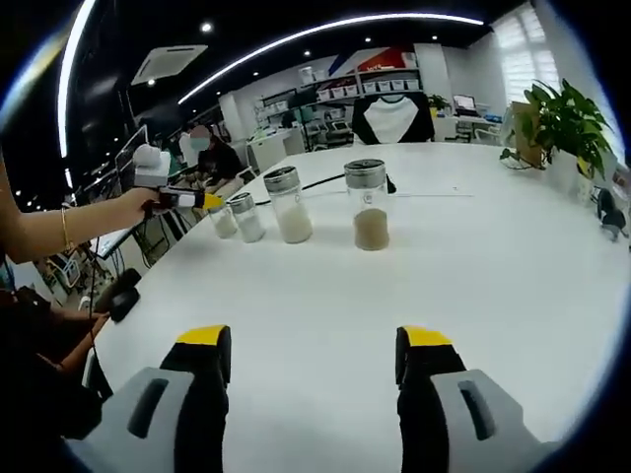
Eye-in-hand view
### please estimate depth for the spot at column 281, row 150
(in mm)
3325 mm.

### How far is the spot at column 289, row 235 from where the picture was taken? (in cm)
35.7 cm.

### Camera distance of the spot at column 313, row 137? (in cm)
429.6 cm.

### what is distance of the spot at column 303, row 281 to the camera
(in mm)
282 mm.

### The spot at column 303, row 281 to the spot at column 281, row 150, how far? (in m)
3.450 m.

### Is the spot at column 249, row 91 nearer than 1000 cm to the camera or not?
Yes.

